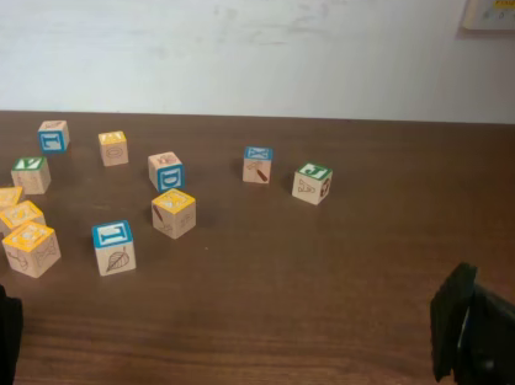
the cube @ (112, 235) maximum length: 42 mm
the cube @ (112, 235) est. width: 30 mm
the yellow block @ (173, 201) z-depth: 372 mm
